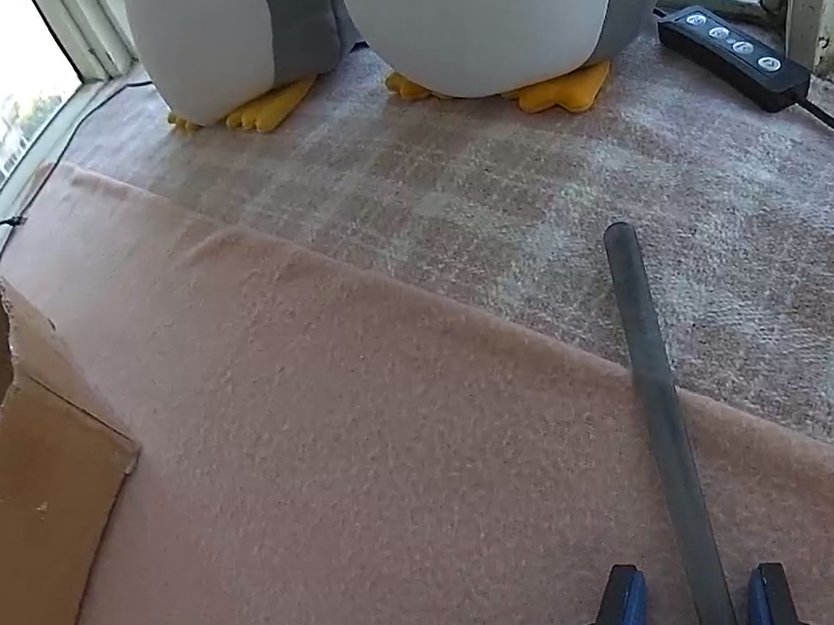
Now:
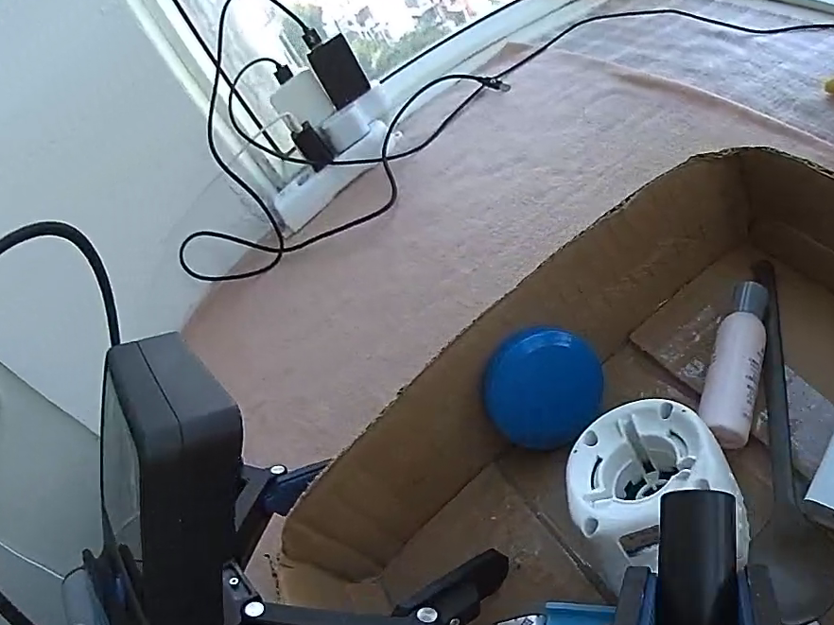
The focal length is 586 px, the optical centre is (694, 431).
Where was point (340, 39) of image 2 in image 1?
out of view
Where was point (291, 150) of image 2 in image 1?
out of view
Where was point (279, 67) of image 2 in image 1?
out of view
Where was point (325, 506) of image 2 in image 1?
moved
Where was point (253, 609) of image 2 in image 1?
out of view
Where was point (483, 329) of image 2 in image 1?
out of view
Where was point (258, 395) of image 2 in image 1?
out of view
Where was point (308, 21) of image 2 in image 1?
out of view
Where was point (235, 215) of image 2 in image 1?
out of view
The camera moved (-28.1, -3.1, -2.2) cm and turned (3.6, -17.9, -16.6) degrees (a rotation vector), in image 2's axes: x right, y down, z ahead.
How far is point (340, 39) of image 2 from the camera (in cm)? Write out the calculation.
Match in image 1: out of view, so can't triangulate
Depth by eye ≈ 35.1 cm
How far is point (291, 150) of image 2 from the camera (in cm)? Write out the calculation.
Match in image 1: out of view, so can't triangulate
Depth by eye ≈ 40.8 cm
